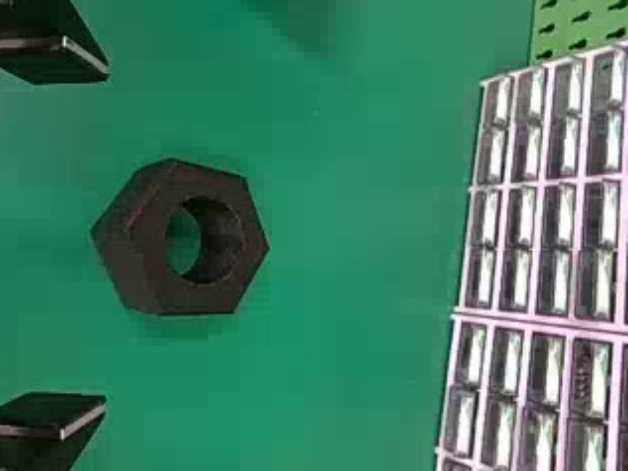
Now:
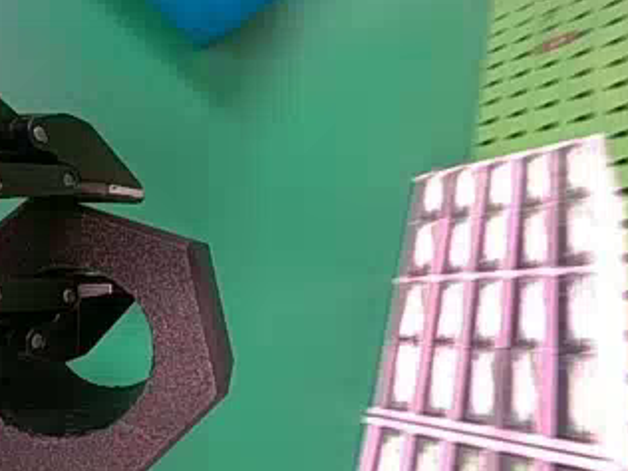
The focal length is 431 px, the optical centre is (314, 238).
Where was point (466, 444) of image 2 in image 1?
[544, 333]
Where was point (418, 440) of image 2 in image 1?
[499, 331]
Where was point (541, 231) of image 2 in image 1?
[617, 136]
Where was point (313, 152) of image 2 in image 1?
[392, 78]
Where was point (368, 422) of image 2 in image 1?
[452, 318]
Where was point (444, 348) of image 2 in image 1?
[520, 252]
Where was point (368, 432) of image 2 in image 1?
[454, 327]
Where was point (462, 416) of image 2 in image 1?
[538, 309]
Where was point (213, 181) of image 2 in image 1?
[316, 129]
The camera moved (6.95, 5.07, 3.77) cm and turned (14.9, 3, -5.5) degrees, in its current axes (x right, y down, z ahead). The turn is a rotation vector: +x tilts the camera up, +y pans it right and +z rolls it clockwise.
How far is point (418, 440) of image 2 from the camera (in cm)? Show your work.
Same point in image 1: (499, 331)
Lens distortion: small
Without the rotation = (499, 331) rotated by (-14.9, -3, 5.5) degrees = (474, 473)
Disparity in x = 474 - 418 = 56 px
Pixels from centre = 474 - 314 = 160 px
Depth = (focal length × move right - pixels from centre × move ahead) / disparity = (431 × 6.95 - 160 × 3.77) / 56 = (2995.45 - 603.2) / 56 = 2392.25 / 56 = 42.7 cm
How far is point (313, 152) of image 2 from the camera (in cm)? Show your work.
Same point in image 1: (392, 78)
Lens distortion: small
Without the rotation = (392, 78) rotated by (-14.9, -3, 5.5) degrees = (374, 204)
Disparity in x = 374 - 313 = 61 px
Pixels from centre = 374 - 314 = 60 px
Depth = (focal length × move right - pixels from centre × move ahead) / disparity = (431 × 6.95 - 60 × 3.77) / 61 = (2995.45 - 226.2) / 61 = 2769.25 / 61 = 45.4 cm
